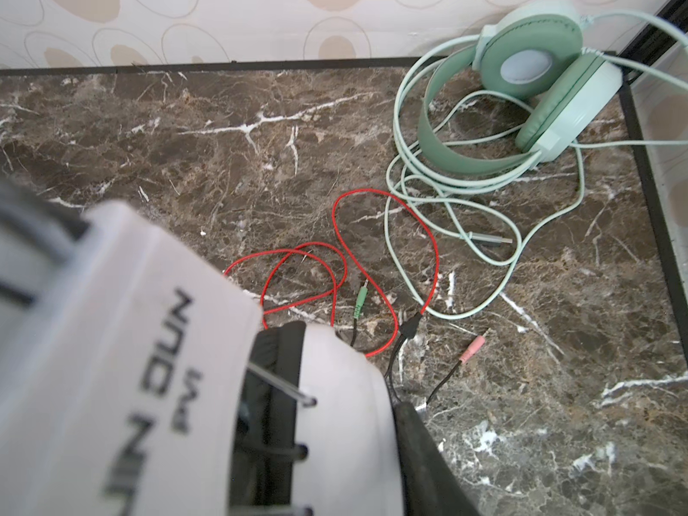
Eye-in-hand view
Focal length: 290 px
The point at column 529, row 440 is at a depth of 0.29 m.
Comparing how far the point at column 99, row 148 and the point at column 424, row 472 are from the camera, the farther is the point at column 99, row 148.
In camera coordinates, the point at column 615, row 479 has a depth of 0.28 m.
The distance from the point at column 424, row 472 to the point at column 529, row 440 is 0.31 m.
